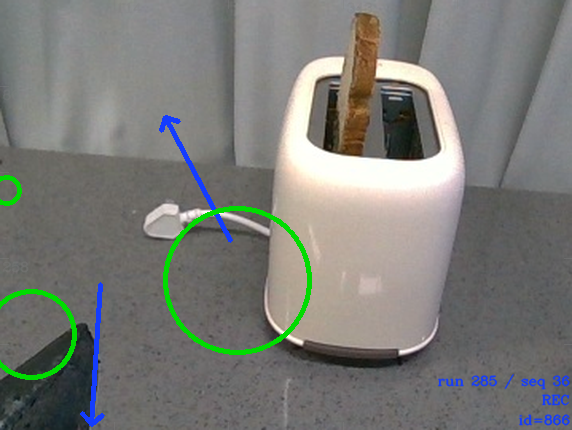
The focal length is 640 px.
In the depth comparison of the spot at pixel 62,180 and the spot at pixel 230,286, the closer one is the spot at pixel 230,286.
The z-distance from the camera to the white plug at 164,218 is 607 millimeters.
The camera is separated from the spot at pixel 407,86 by 535 millimeters.
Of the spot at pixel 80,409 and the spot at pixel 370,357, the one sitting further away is the spot at pixel 370,357.
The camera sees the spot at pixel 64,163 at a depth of 737 millimeters.
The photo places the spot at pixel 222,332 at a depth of 506 millimeters.
